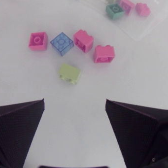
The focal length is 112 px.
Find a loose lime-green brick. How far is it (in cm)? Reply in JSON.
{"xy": [70, 73], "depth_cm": 17.1}
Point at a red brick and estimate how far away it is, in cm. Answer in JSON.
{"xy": [104, 53], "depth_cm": 17.6}
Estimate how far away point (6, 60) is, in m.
0.216
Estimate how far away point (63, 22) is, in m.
0.230
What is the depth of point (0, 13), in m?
0.258
